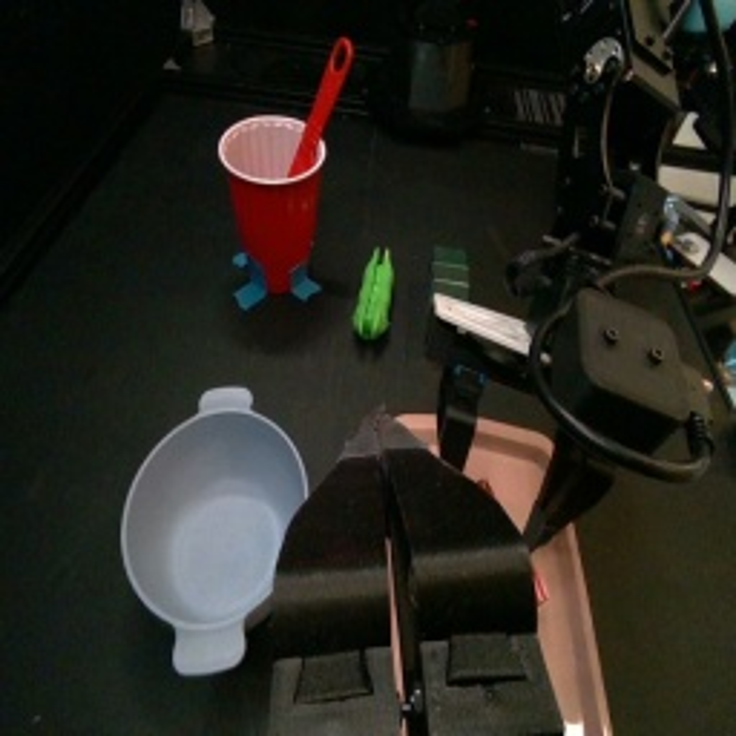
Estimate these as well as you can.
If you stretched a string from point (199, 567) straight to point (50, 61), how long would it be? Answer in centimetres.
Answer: Estimated: 48.8 centimetres.
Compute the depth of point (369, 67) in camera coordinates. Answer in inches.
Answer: About 31.3 inches.
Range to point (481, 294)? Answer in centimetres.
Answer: About 51.4 centimetres.
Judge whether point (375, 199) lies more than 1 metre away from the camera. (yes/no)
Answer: no
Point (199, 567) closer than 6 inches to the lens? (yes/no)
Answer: no
